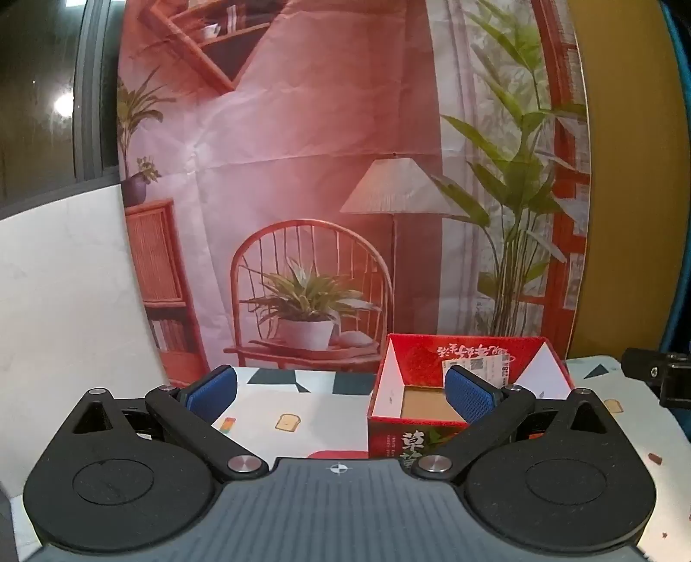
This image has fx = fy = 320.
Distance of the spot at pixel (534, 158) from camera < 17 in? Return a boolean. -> False
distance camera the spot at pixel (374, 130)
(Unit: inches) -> It's about 24.4 in away.
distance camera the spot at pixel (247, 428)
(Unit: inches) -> About 21.1 in.
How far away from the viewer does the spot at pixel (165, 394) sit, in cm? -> 8.8 cm from the camera.
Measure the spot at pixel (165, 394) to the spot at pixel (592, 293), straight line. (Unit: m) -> 0.895 m or so.
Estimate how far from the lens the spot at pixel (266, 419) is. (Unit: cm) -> Roughly 56.1 cm.
